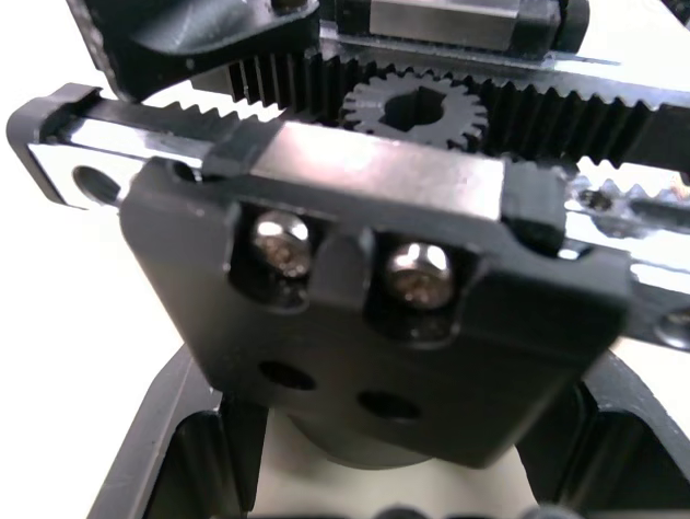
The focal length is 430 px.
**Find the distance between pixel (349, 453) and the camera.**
Somewhere near 8.9 cm.

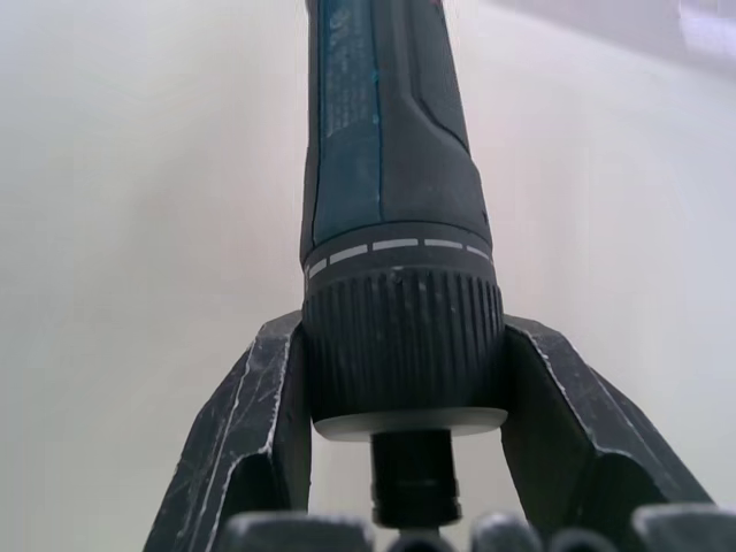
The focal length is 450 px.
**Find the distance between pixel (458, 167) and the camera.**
Somewhere near 8.6 cm.

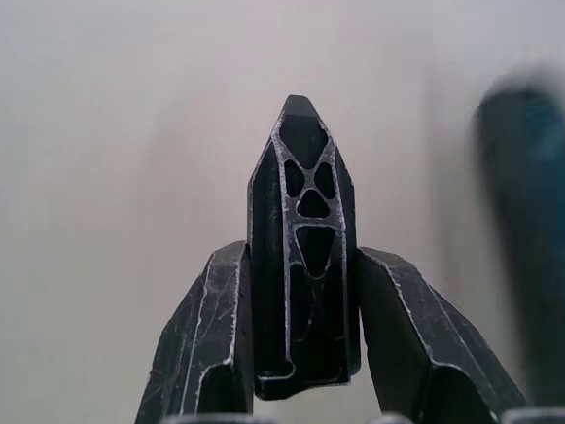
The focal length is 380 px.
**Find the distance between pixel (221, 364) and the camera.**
Somewhere near 5.6 cm.

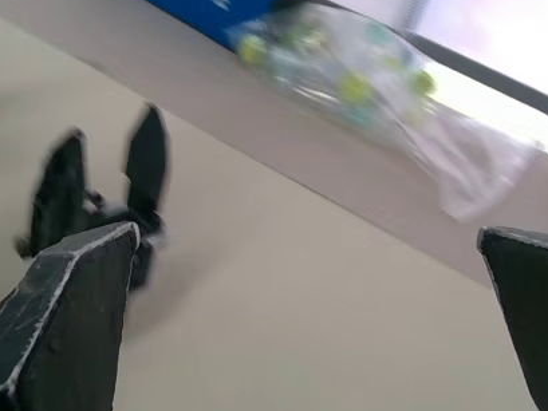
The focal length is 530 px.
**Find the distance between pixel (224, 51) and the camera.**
Somewhere near 68.5 cm.

